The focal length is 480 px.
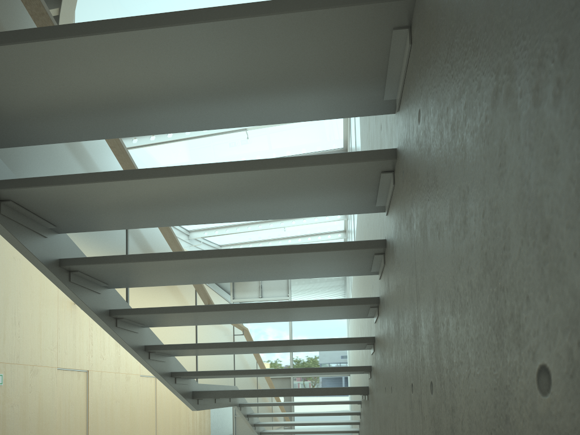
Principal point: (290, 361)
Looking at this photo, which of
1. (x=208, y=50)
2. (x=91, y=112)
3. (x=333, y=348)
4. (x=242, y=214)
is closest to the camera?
(x=208, y=50)

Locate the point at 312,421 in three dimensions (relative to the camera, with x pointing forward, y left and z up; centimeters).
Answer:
(716, -33, -89)

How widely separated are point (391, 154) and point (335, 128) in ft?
25.0

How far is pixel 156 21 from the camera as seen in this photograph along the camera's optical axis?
1.22m

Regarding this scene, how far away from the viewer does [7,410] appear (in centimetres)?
644

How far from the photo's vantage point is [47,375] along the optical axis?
7.35 meters

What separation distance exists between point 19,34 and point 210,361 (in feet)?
12.1

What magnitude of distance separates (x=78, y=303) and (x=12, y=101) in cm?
112

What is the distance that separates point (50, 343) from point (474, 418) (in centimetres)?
781

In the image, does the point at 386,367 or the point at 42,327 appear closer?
the point at 386,367

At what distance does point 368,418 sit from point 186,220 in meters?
2.64

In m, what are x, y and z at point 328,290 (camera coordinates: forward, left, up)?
(16.02, -1.29, 2.37)

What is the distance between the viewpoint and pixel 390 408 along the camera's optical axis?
2143 millimetres

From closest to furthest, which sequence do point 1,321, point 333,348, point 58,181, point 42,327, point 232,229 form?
point 58,181 → point 333,348 → point 1,321 → point 42,327 → point 232,229

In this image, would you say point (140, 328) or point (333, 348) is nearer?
point (140, 328)

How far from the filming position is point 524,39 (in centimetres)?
51

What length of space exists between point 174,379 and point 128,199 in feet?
6.64

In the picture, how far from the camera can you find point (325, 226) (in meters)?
13.8

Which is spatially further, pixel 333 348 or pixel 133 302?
pixel 333 348

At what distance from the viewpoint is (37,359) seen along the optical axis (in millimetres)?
7127

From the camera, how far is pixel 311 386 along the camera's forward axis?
15.9m

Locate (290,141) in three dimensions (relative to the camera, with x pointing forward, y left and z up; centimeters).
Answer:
(872, -1, 399)

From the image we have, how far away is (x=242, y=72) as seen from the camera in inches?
55.2
